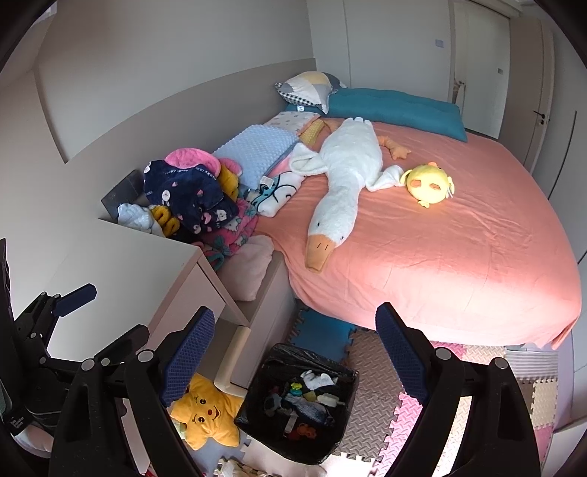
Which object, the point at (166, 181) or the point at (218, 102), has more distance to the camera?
The point at (218, 102) is the farther one.
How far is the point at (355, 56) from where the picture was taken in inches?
73.5 inches, roughly.
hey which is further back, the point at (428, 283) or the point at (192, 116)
The point at (192, 116), by depth.
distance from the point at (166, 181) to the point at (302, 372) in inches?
Roughly 33.0 inches.
